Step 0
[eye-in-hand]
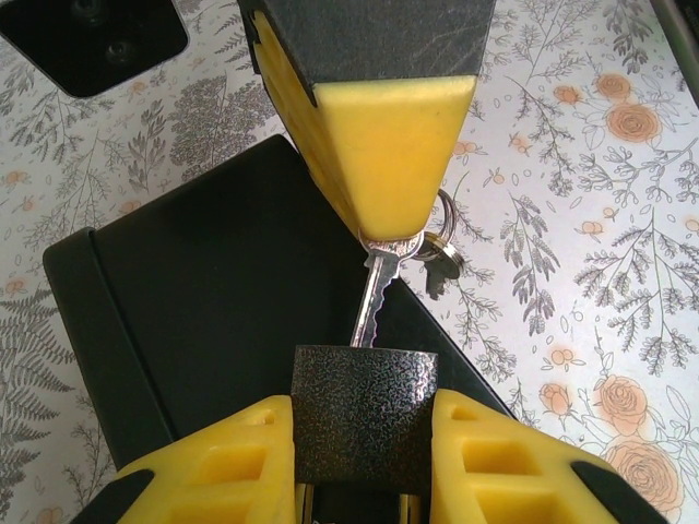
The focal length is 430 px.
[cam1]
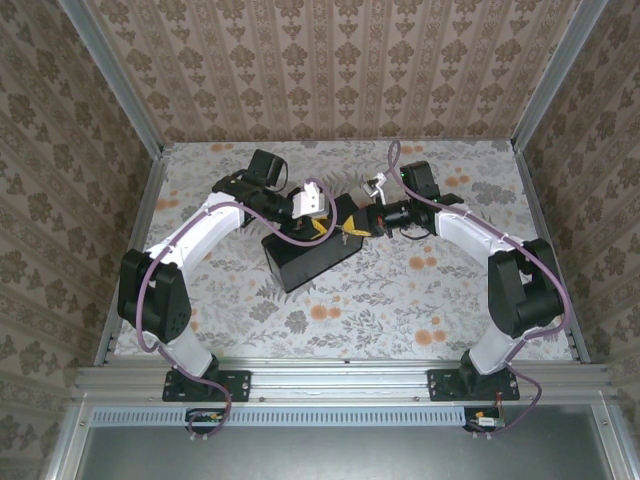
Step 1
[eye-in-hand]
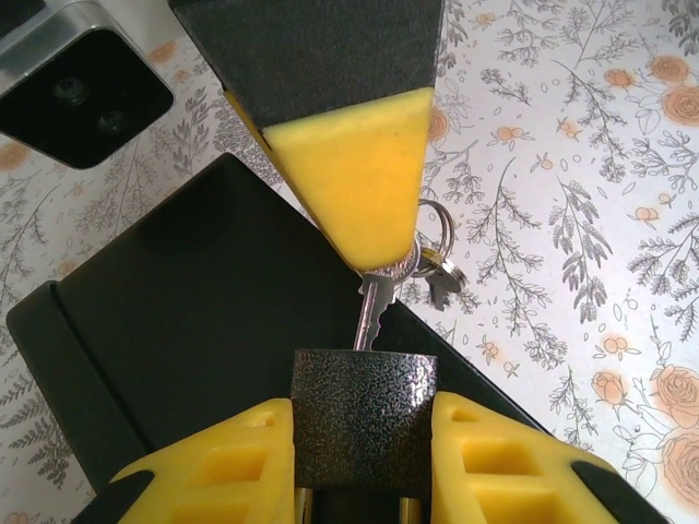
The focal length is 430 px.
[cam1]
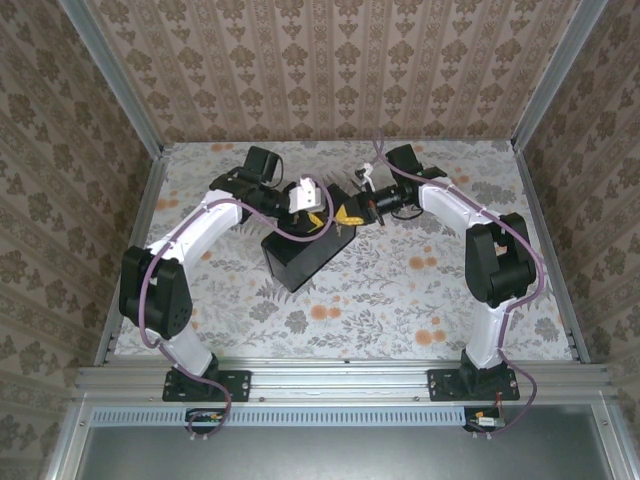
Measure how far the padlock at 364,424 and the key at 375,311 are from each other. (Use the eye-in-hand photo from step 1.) roughly 30 millimeters
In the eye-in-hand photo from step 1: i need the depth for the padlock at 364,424 Estimated at 84 millimeters.
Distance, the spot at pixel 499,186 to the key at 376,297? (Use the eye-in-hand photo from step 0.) 257 millimeters
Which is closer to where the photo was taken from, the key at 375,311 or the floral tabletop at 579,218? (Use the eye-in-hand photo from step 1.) Going with the key.
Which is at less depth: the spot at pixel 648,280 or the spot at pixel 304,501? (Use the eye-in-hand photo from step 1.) It's the spot at pixel 304,501.
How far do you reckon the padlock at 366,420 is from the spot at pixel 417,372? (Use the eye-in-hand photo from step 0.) approx 14 millimeters
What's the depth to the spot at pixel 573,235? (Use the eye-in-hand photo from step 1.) 295 millimeters.
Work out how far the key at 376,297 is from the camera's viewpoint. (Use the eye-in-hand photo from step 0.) It's 104 millimeters away.
